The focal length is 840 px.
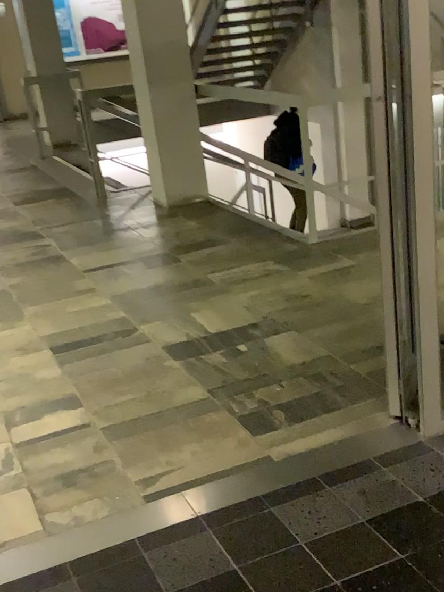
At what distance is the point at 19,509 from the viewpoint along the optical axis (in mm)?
2648

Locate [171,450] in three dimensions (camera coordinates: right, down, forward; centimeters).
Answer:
(-17, 53, 289)

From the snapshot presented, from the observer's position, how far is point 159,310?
433cm

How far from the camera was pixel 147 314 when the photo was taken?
14.1ft

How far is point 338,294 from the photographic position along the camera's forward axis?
424 cm

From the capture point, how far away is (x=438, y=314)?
10.9 feet

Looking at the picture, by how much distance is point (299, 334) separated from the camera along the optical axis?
3.78 meters

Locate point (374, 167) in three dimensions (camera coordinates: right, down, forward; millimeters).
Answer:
(481, -405, 2664)

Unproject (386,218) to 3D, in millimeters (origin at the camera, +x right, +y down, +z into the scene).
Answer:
(527, -246, 2696)

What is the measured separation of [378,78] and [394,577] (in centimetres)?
142

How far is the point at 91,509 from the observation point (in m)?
2.60

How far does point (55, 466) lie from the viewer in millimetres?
2888

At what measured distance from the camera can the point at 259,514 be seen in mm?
2454
